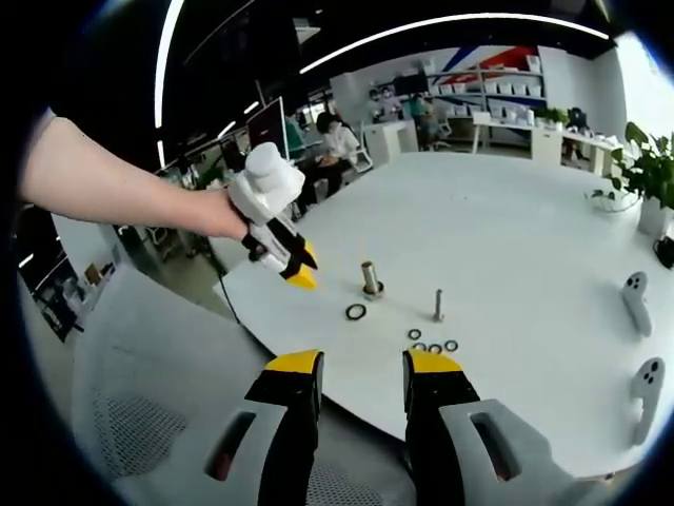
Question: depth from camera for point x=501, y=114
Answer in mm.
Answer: 3277mm.

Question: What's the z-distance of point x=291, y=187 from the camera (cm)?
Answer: 22.6cm.

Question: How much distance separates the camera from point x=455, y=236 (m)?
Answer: 0.443m.

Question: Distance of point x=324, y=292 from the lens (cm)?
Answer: 40.9cm.

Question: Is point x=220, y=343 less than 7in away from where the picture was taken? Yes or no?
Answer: No.

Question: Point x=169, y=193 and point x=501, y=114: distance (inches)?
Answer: 212.2in.

